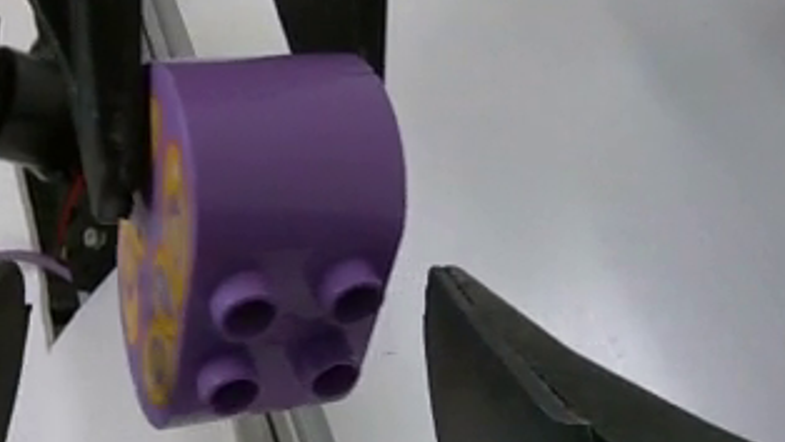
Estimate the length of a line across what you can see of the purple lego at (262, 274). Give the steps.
Physical span ≈ 5.3 cm
Edges: (262, 61), (262, 410)
Apparent span = 410 - 61 = 349 px
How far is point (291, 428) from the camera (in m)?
0.400
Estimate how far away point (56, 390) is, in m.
0.542
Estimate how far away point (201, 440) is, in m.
0.436
